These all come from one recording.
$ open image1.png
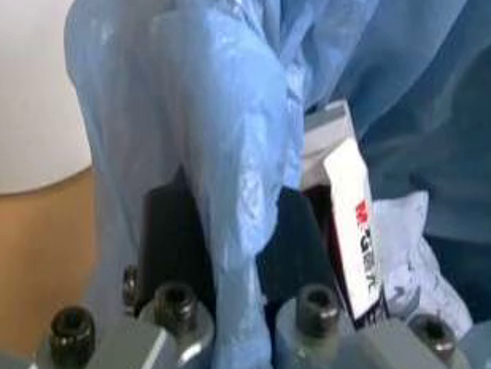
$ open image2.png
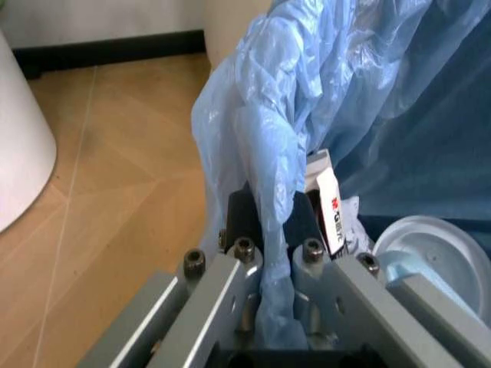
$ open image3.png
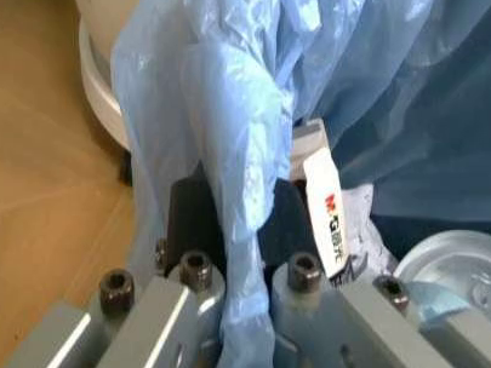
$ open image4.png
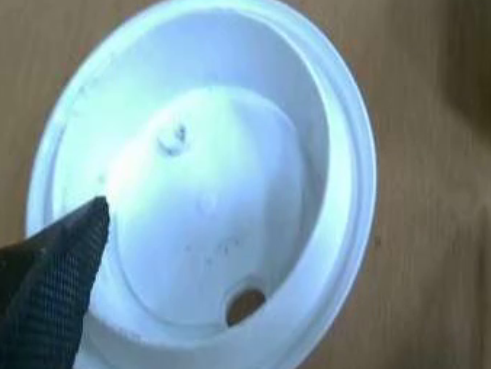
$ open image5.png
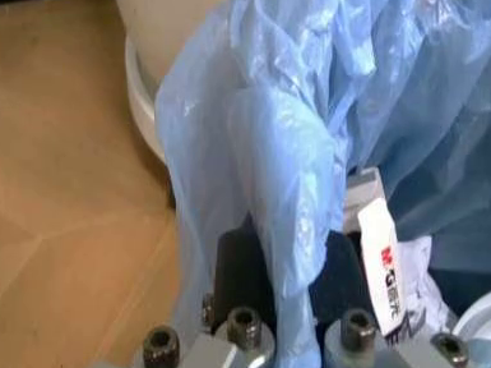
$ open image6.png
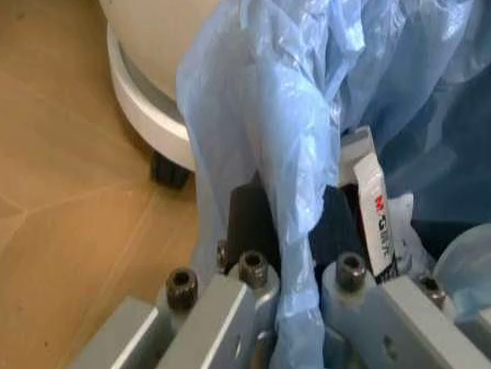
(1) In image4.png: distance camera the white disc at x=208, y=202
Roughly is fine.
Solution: 0.14 m
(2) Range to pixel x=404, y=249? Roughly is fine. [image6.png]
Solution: 0.25 m
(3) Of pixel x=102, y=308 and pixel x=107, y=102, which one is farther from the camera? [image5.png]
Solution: Pixel x=107, y=102
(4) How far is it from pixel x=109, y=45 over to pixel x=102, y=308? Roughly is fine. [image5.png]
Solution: 0.40 m
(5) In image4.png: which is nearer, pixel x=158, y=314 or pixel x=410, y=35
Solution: Pixel x=158, y=314
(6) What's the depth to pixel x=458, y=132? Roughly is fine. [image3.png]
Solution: 0.24 m
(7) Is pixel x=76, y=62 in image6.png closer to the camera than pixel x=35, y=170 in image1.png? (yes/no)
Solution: No
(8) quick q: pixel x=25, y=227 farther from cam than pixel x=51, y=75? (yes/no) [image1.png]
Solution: Yes
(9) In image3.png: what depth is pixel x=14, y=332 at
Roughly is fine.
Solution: 0.43 m
